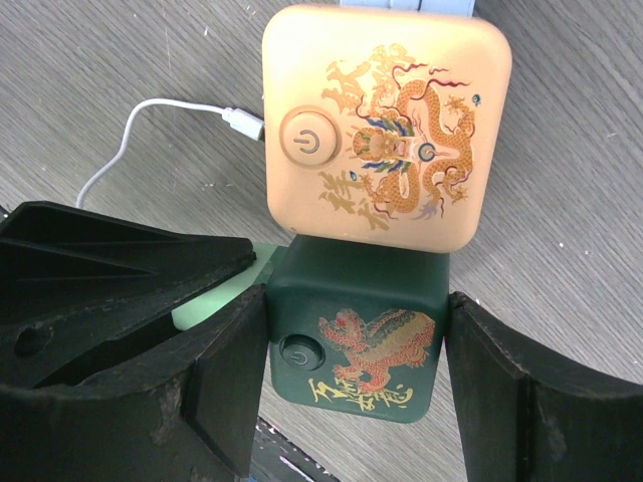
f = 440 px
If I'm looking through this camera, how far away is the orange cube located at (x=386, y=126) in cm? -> around 10.1 cm
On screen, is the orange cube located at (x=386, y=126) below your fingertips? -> no
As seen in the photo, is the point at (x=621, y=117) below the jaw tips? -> no
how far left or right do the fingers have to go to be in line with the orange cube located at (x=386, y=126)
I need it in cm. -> 0.7 cm to the right
